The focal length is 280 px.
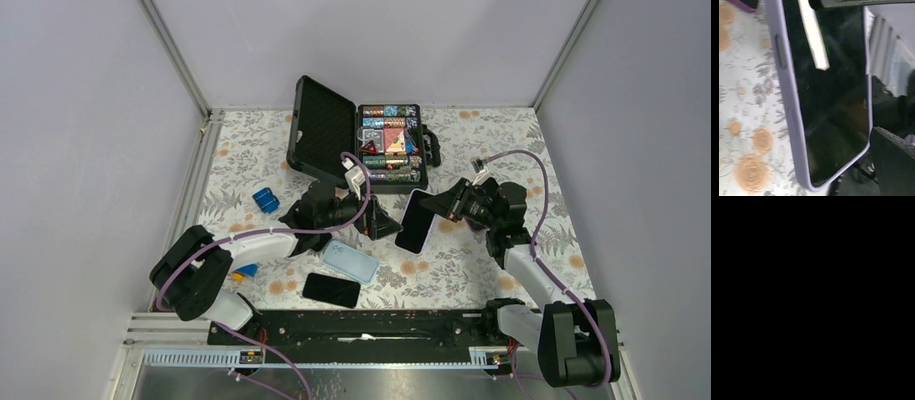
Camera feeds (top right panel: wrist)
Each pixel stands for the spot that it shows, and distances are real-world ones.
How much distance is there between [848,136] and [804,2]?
98 mm

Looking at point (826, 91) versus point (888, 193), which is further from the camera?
point (826, 91)

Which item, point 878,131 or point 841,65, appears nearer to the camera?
point 878,131

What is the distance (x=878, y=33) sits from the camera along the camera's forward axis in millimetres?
645

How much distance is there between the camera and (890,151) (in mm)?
120

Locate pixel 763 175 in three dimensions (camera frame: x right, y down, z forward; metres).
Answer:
(-0.061, 0.087, 0.313)

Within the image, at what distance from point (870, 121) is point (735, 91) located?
0.584ft

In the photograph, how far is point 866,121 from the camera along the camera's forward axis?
212mm

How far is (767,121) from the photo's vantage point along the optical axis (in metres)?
0.343

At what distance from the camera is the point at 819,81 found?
16.7 cm

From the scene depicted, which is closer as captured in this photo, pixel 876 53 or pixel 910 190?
pixel 910 190

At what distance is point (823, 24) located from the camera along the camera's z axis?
0.525 feet

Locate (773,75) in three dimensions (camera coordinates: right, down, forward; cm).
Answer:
(-6.0, -3.1, 37.9)

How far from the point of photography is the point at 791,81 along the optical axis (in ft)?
0.495

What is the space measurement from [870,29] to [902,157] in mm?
555

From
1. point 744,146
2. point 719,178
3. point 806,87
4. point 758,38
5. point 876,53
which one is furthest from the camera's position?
point 876,53

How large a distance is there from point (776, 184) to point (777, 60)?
211 mm

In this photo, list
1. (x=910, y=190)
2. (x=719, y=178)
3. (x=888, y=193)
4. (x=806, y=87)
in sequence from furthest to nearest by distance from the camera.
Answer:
(x=719, y=178) > (x=806, y=87) > (x=888, y=193) > (x=910, y=190)

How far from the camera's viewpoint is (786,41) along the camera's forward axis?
14.2 centimetres

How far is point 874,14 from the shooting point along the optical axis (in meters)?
0.677

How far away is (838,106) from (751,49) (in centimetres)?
22.1

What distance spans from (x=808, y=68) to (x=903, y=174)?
7.7 cm

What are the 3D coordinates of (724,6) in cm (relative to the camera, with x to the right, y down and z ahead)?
(-12.4, -12.1, 36.2)
